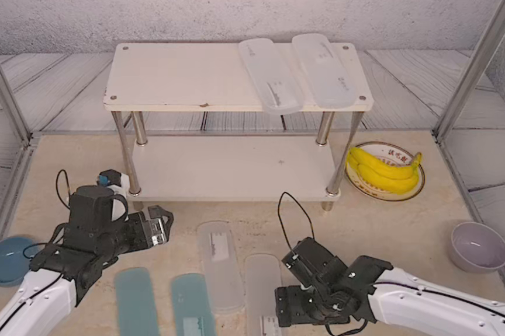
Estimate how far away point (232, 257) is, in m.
0.97
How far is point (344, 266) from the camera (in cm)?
67.9
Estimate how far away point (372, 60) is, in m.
1.11
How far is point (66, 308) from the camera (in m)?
0.56
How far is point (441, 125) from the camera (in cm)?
123.7
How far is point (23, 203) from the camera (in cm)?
111.3
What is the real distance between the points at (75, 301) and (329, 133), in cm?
74.6
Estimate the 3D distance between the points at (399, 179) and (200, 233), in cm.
49.6
